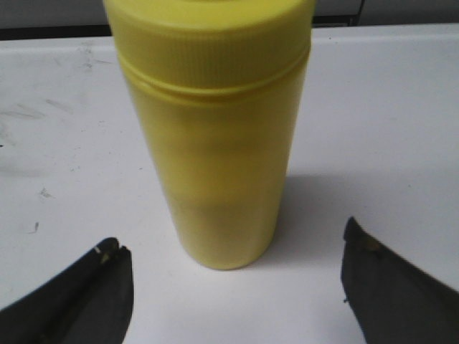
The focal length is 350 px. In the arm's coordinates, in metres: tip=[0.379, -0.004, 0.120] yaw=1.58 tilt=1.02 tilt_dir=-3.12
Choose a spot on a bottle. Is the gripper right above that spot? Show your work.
Bottle: at (212, 68)
Spot straight below the gripper: (243, 332)
Offset right in the image: about -0.003 m
Offset up in the image: about 0.030 m
Image right, in the arm's axes = (cos(yaw), sin(yaw)) = (cos(1.58), sin(1.58)) = (-0.009, 1.000)
Image up, in the arm's axes = (-sin(yaw), cos(yaw)) = (-1.000, -0.009)
Move = offset right * image right + offset up * image up = -0.003 * (-0.009, 1.000) + 0.030 * (-1.000, -0.009) = (-0.030, -0.003) m
New position = tip + move = (0.379, -0.004) + (-0.030, -0.003) = (0.349, -0.007) m
Length of the move = sqrt((-0.030)^2 + (-0.003)^2) = 0.030 m
Lined up (within 0.02 m)? 0.030 >= 0.02, so no
